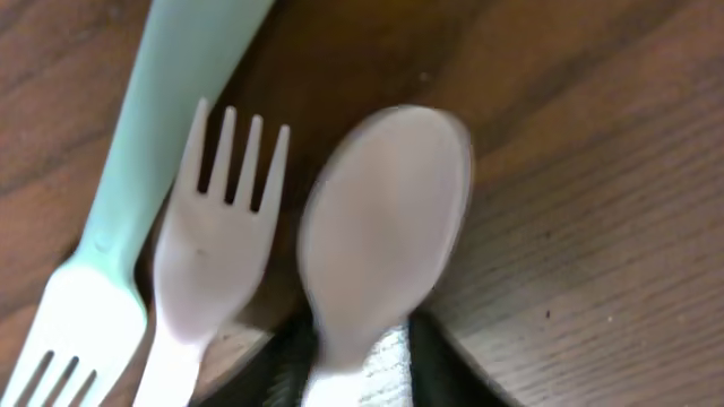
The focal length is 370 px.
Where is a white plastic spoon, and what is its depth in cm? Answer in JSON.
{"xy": [388, 202], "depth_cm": 7.9}
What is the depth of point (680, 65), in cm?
7.7
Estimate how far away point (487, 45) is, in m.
0.077
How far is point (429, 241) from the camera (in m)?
0.081
